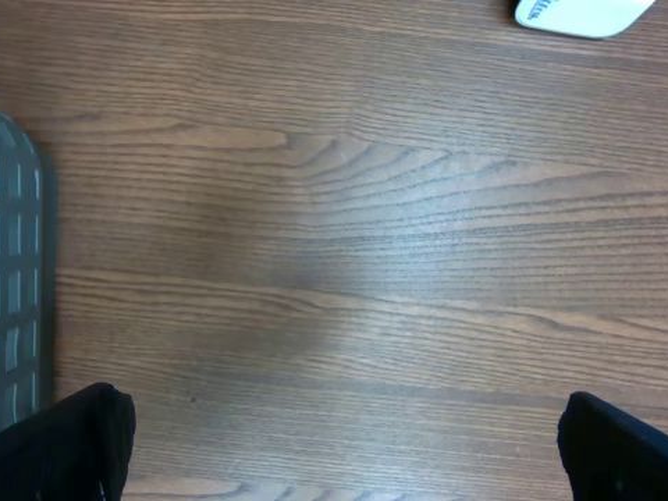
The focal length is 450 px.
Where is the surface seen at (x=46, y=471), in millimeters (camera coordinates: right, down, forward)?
(-47, 36, 74)

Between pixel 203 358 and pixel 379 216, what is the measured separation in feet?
0.590

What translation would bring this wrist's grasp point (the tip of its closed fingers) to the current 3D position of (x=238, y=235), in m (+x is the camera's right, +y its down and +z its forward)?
(-0.076, -0.046, 0.264)

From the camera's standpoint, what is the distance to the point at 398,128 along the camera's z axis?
361 millimetres

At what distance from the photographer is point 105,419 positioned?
9.1 cm

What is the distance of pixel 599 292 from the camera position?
370 mm

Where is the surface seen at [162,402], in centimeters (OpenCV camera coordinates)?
(-13.7, 12.2, 36.2)

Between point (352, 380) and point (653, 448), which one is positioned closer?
point (653, 448)

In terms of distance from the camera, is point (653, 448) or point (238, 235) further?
point (238, 235)

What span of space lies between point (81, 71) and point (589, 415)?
40.1 cm

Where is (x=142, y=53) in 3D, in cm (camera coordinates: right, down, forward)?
(-14.9, -15.3, 35.3)

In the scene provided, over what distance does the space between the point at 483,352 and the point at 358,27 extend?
28.1 centimetres

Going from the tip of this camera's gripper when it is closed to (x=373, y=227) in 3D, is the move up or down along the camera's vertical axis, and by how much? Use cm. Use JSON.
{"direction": "up", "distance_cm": 5.2}

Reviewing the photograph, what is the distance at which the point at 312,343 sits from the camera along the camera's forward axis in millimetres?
364

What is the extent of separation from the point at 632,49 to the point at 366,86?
223 millimetres

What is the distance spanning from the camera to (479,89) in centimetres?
36.1

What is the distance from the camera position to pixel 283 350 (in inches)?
14.30

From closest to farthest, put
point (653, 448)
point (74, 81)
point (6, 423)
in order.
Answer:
point (653, 448) < point (6, 423) < point (74, 81)

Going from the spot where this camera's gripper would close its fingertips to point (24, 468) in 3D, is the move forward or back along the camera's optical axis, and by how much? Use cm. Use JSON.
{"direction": "back", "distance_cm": 2.6}

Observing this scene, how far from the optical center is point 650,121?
0.366 metres

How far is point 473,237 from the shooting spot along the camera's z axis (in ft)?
1.197

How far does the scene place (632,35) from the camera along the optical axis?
36.4 centimetres

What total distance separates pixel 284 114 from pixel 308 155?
0.037m

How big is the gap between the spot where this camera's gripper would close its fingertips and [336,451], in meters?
0.302

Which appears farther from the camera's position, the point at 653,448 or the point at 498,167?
the point at 498,167

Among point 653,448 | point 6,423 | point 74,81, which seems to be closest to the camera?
point 653,448

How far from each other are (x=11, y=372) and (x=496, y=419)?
0.353 m
